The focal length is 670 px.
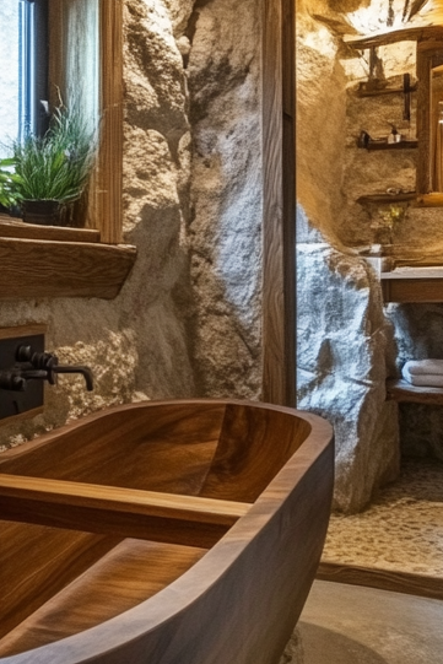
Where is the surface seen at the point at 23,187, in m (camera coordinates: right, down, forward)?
(-0.46, -0.34, 1.50)

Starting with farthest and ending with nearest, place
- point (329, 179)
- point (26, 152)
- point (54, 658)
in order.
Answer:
point (329, 179), point (26, 152), point (54, 658)

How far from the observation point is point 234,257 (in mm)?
2139

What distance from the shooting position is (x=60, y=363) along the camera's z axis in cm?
155

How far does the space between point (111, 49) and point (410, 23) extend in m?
1.98

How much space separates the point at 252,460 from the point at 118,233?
0.67 m

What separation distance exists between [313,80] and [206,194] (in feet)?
4.05

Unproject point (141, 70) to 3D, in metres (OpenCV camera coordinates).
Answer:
(-0.24, -0.75, 1.88)

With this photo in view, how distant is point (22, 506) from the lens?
1.08 metres

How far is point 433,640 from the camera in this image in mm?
1781

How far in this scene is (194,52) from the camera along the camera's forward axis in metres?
2.13

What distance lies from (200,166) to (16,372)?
3.55ft

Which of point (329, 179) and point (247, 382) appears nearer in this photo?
point (247, 382)

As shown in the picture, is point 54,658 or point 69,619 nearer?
point 54,658

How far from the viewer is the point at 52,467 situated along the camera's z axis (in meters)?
1.40

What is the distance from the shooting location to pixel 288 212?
6.91 ft

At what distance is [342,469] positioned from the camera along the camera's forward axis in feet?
8.66

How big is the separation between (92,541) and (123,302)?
0.65m

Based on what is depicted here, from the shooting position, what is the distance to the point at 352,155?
337 cm

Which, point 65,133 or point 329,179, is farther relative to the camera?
point 329,179

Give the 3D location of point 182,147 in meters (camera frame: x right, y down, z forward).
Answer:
(-0.14, -0.59, 2.11)

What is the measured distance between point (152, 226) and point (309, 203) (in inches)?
47.1

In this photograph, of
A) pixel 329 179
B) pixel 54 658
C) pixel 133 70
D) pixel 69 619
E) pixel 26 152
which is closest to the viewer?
pixel 54 658
